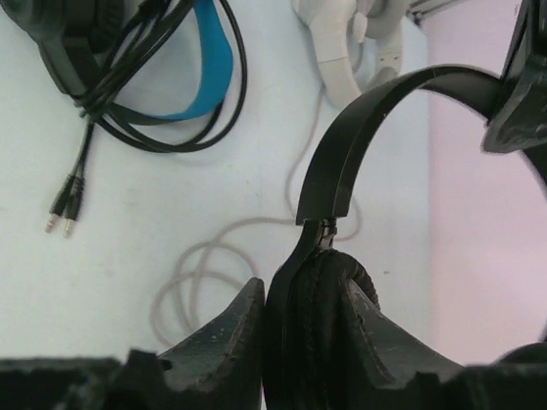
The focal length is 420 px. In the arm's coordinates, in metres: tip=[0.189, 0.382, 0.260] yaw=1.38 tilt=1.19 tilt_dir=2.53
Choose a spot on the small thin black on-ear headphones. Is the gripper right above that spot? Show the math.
Small thin black on-ear headphones: at (307, 283)
Going straight down, the gripper lands at: (75, 288)
Offset right in the picture: about -0.009 m (as if seen from straight overhead; perspective puts the point's pixel right of the landing spot)
Offset up in the picture: about 0.001 m
Picture right, in the arm's axes = (cos(yaw), sin(yaw)) = (cos(1.38), sin(1.38)) = (0.190, 0.982)
Picture up, in the arm's axes = (-sin(yaw), cos(yaw)) = (-0.982, 0.190)
Move = offset right * picture right + offset up * picture up = -0.009 * (0.190, 0.982) + 0.001 * (-0.982, 0.190) = (-0.003, -0.009) m
Goal = tip + move = (0.189, 0.382) + (-0.003, -0.009) = (0.186, 0.373) m
Distance to move = sqrt((-0.003)^2 + (-0.009)^2) = 0.009 m
Lined up (within 0.02 m)? 0.009 < 0.02, so yes
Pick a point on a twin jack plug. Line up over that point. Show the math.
Twin jack plug: at (70, 195)
Going straight down, the gripper lands at: (75, 288)
Offset right in the picture: about -0.010 m
Offset up in the picture: about 0.071 m
Picture right, in the arm's axes = (cos(yaw), sin(yaw)) = (cos(1.38), sin(1.38)) = (0.190, 0.982)
Picture up, in the arm's axes = (-sin(yaw), cos(yaw)) = (-0.982, 0.190)
Move = offset right * picture right + offset up * picture up = -0.010 * (0.190, 0.982) + 0.071 * (-0.982, 0.190) = (-0.072, 0.004) m
Goal = tip + move = (0.189, 0.382) + (-0.072, 0.004) = (0.117, 0.386) m
Distance to move = sqrt((-0.072)^2 + 0.004^2) = 0.072 m
Already lined up (within 0.02 m)? 0.072 >= 0.02, so no
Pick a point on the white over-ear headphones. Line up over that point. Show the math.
White over-ear headphones: at (341, 90)
Going straight down, the gripper lands at: (75, 288)
Offset right in the picture: about 0.276 m
Offset up in the picture: about 0.240 m
Picture right, in the arm's axes = (cos(yaw), sin(yaw)) = (cos(1.38), sin(1.38)) = (0.190, 0.982)
Picture up, in the arm's axes = (-sin(yaw), cos(yaw)) = (-0.982, 0.190)
Move = offset right * picture right + offset up * picture up = 0.276 * (0.190, 0.982) + 0.240 * (-0.982, 0.190) = (-0.183, 0.317) m
Goal = tip + move = (0.189, 0.382) + (-0.183, 0.317) = (0.006, 0.699) m
Distance to move = sqrt((-0.183)^2 + 0.317^2) = 0.366 m
Already lined up (within 0.02 m)? 0.366 >= 0.02, so no
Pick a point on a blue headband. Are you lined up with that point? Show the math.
Blue headband: at (218, 58)
Going straight down, the gripper lands at: (75, 288)
Offset right in the picture: about 0.099 m
Offset up in the picture: about 0.213 m
Picture right, in the arm's axes = (cos(yaw), sin(yaw)) = (cos(1.38), sin(1.38)) = (0.190, 0.982)
Picture up, in the arm's axes = (-sin(yaw), cos(yaw)) = (-0.982, 0.190)
Move = offset right * picture right + offset up * picture up = 0.099 * (0.190, 0.982) + 0.213 * (-0.982, 0.190) = (-0.190, 0.138) m
Goal = tip + move = (0.189, 0.382) + (-0.190, 0.138) = (-0.001, 0.520) m
Distance to move = sqrt((-0.190)^2 + 0.138^2) = 0.235 m
Lined up (within 0.02 m)? 0.235 >= 0.02, so no
